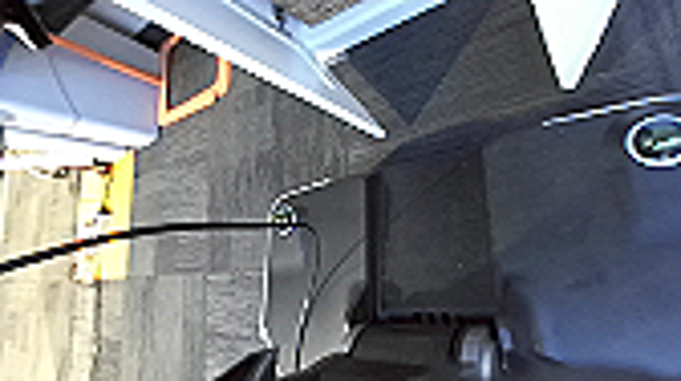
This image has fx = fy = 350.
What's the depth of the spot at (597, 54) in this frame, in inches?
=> Looks like 25.8 inches.
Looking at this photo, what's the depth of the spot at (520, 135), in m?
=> I'd say 0.472 metres.
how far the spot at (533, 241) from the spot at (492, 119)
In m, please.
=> Somewhere around 0.404 metres.
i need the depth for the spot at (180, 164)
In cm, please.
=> The spot at (180, 164) sits about 144.3 centimetres away.
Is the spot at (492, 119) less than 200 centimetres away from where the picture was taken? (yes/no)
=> yes
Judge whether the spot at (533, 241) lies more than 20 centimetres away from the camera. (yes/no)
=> yes
